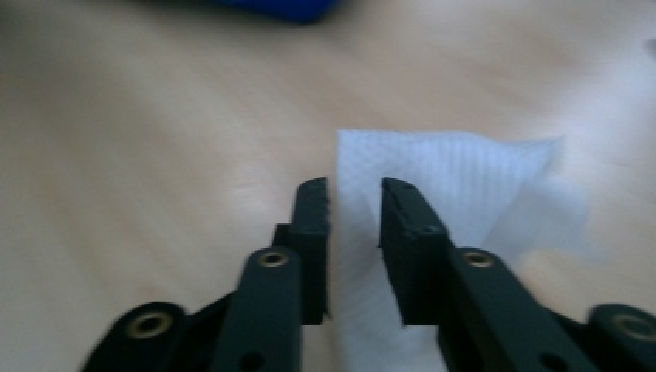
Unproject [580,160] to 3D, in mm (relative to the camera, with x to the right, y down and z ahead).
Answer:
(149, -16, 195)

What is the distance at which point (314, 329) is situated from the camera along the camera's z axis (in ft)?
0.348

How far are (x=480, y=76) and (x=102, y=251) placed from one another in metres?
0.229

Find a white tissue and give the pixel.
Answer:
(457,186)

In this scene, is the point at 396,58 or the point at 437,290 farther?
the point at 396,58

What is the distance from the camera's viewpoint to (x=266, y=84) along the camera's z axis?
183mm

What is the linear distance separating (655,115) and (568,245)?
0.151 metres

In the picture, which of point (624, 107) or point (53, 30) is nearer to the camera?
point (53, 30)

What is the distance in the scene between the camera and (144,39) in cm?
18.5

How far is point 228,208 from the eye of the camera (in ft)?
0.463

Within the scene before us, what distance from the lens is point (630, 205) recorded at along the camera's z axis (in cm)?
18.3

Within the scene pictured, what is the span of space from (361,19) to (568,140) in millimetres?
153

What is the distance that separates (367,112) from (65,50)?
16.0 centimetres

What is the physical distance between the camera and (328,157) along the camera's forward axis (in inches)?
6.48

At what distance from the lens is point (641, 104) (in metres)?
0.236

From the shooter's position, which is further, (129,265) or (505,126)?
(505,126)

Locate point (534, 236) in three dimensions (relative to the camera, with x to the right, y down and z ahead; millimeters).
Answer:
(101, 24, 161)

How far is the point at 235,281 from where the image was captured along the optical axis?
12.7 cm
